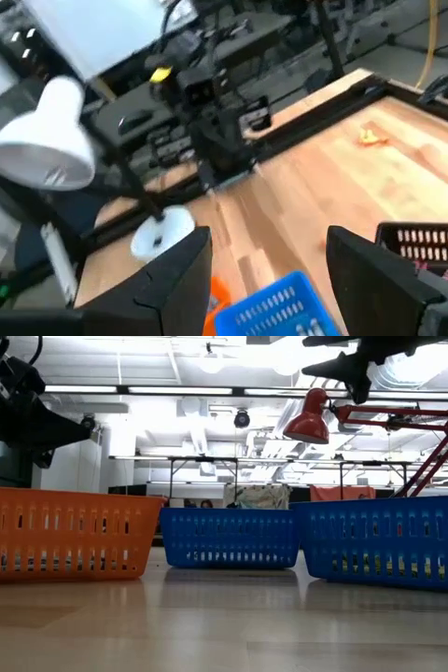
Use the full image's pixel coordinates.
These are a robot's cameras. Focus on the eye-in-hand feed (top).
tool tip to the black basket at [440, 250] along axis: 0.210 m.
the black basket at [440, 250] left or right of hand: Right.
